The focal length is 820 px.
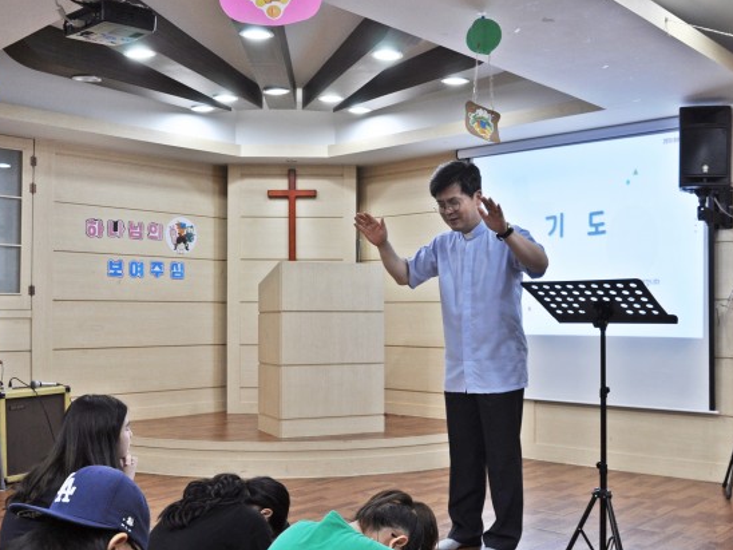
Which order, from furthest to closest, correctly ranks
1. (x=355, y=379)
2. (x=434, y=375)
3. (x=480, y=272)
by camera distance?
(x=434, y=375)
(x=355, y=379)
(x=480, y=272)

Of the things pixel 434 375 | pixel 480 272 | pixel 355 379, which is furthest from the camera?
pixel 434 375

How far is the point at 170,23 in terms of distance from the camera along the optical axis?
509 centimetres

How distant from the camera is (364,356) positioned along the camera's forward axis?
5.70m

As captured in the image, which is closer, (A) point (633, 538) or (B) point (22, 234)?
(A) point (633, 538)

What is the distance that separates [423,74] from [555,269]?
5.65ft

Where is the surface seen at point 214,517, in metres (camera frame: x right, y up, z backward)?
(-0.35, -0.56, -1.89)

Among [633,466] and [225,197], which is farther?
[225,197]

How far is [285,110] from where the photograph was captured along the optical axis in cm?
710

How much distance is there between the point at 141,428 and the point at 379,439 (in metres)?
1.89

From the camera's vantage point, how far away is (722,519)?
4311 millimetres

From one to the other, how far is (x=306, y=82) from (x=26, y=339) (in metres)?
2.90

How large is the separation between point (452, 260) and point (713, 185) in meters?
2.27

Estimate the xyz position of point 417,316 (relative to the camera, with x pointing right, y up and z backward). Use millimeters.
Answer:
(441, -356, -7008)

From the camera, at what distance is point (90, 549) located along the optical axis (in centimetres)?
109

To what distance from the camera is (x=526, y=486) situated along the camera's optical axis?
5.23 metres

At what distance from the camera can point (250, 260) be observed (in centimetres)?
729

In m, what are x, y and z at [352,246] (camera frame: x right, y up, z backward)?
(-0.13, 0.25, -7.36)

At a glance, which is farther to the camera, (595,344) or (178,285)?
(178,285)

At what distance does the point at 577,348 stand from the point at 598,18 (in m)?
2.78

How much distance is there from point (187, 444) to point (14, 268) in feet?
6.47

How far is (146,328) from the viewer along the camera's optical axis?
6.87 m

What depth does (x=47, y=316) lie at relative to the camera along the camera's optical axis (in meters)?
6.30
